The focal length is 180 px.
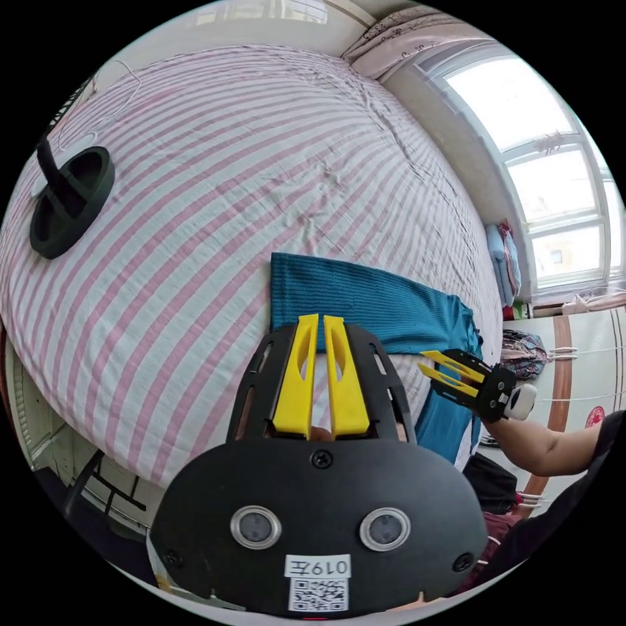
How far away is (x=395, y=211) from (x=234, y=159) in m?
0.340

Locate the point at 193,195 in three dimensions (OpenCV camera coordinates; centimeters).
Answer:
(-14.6, -14.2, 16.0)

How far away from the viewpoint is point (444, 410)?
420mm

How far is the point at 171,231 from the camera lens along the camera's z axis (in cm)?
15.1

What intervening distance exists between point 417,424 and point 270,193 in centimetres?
54.4

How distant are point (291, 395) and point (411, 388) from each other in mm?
373

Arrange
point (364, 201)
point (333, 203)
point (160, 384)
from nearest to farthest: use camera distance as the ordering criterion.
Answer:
1. point (160, 384)
2. point (333, 203)
3. point (364, 201)

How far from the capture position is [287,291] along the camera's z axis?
0.222 metres

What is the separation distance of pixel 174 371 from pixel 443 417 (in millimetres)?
642

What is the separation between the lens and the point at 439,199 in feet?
1.770

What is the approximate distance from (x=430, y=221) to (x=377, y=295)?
388 millimetres

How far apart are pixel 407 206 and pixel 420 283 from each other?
213 mm

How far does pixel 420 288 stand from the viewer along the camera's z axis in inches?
14.48

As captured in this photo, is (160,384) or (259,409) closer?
(259,409)

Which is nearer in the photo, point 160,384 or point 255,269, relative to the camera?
point 160,384

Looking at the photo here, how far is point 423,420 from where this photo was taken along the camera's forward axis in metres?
0.358

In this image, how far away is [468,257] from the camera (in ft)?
2.053

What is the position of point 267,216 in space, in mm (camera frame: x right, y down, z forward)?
(-63, -130, 215)

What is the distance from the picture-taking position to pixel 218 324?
0.182m

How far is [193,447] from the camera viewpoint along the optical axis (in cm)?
14.5

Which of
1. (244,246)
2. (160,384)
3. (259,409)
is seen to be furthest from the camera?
(244,246)

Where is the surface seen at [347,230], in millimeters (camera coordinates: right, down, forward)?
(51, -140, 279)

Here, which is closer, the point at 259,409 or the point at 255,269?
the point at 259,409
